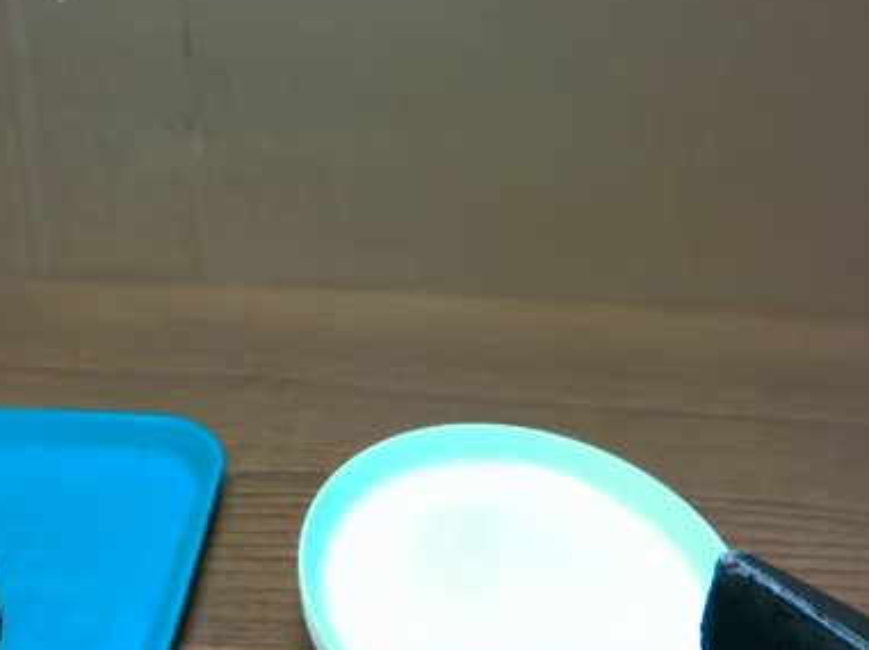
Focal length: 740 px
I need to move sideways to line up with the plates @ (514, 575), and the move is 7.2 centimeters to the right.
The estimated depth of the plates @ (514, 575) from the camera is 32.4 centimeters.
